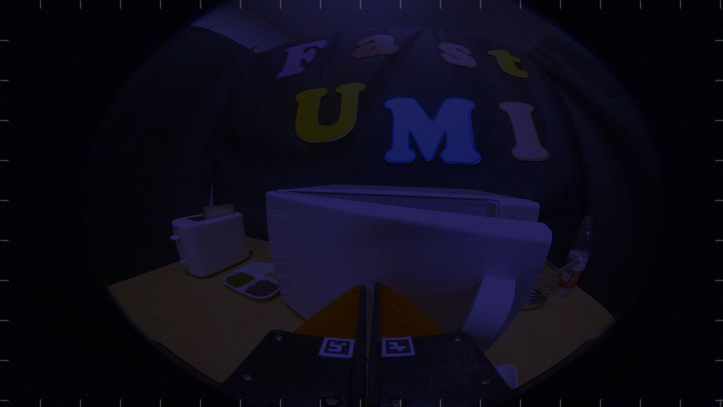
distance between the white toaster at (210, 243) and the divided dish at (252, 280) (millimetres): 154
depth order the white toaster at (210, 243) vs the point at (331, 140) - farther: point at (331, 140)
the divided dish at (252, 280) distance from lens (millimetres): 380
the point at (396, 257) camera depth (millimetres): 132
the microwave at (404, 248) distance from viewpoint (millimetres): 128
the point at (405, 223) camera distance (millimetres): 127
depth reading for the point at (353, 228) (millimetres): 156
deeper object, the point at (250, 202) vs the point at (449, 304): point at (250, 202)
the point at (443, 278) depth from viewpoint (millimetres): 112
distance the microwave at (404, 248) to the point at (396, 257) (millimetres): 11
